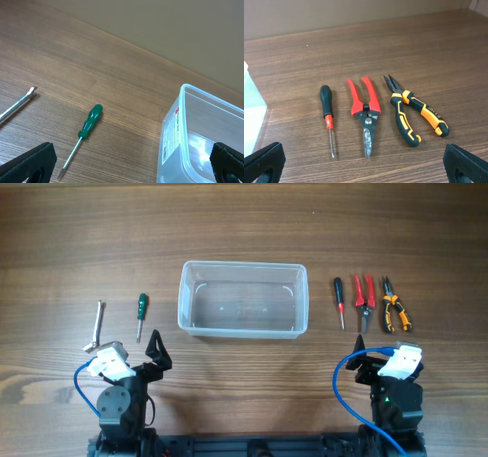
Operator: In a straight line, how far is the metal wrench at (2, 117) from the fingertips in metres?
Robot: 0.229
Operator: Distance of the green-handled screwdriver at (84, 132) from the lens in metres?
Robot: 0.252
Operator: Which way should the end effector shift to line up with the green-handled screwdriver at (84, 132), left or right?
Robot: left
